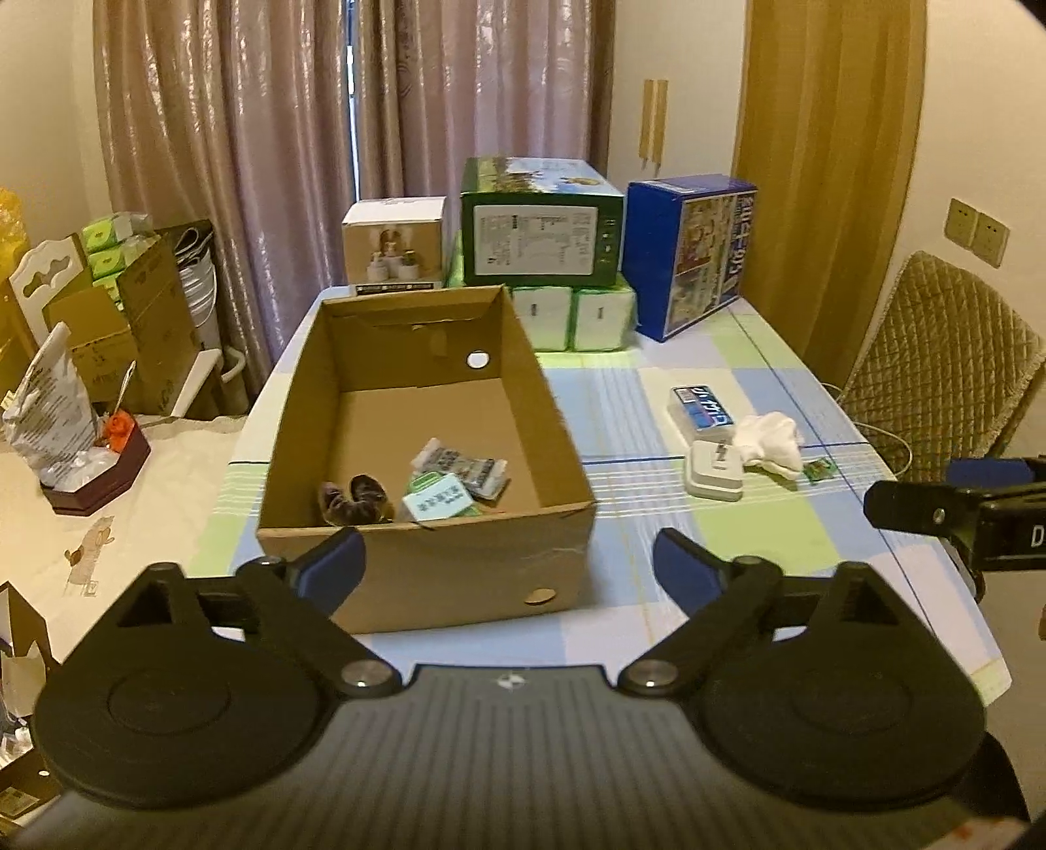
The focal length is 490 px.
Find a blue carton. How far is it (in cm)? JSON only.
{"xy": [690, 252], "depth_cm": 64.2}
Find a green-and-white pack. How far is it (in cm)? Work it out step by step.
Pixel: (438, 501)
Opposite edges: (403, 499), (466, 492)
Span in the image = √((466 - 403)² + (499 - 492)²) = 63 px
Physical span ≈ 4.1 cm
Depth = focal length × physical span / span in the image = 490 × 4.1 / 63 = 31.9 cm
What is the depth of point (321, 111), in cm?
124.9
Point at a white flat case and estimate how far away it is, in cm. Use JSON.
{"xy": [713, 468], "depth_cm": 46.2}
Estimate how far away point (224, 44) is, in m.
1.02
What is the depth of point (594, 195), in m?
0.55
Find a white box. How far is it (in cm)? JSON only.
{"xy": [396, 246], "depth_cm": 59.9}
